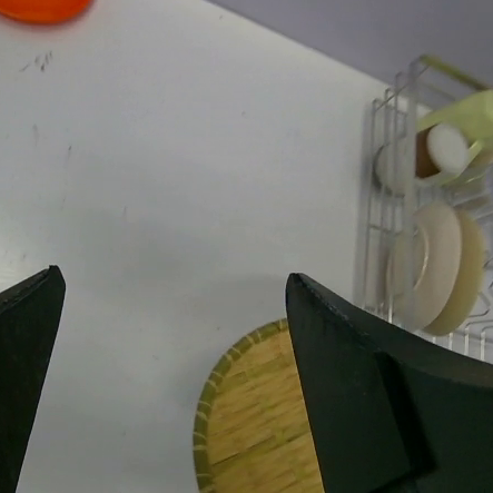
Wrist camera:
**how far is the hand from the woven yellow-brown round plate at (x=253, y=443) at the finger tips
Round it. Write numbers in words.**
Seventeen centimetres.

